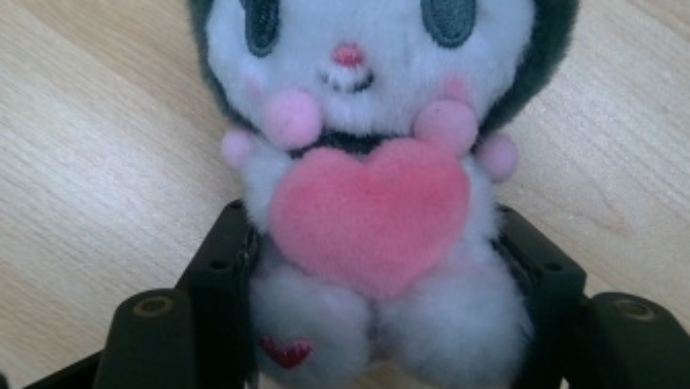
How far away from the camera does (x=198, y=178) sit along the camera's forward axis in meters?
0.12

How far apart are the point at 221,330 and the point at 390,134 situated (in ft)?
0.14

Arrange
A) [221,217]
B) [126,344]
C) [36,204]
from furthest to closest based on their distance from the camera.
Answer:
[36,204] > [221,217] > [126,344]

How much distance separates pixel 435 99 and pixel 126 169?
89 mm

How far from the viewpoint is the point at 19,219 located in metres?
0.12

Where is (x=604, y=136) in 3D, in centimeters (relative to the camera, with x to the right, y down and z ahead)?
(6.9, -1.5, 12.2)

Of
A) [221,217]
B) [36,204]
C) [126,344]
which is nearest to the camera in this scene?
[126,344]

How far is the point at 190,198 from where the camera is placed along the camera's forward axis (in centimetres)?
11.9

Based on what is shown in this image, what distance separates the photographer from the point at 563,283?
0.234 feet

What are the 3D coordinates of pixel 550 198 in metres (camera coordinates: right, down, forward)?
(0.055, 0.001, 0.122)

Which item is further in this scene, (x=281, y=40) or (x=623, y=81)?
(x=623, y=81)

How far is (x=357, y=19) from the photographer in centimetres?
6.3

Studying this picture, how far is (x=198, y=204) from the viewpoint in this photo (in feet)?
0.39

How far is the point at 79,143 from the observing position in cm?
11.8

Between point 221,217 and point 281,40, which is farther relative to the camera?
point 221,217

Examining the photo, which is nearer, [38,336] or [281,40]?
[281,40]

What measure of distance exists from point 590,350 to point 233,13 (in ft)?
0.24

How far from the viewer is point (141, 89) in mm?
118

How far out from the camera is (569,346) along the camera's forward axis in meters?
0.07

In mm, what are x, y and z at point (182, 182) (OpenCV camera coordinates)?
(-44, -3, 119)

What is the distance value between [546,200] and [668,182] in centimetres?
3.3

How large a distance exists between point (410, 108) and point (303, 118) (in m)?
0.02

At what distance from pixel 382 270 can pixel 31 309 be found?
0.351ft
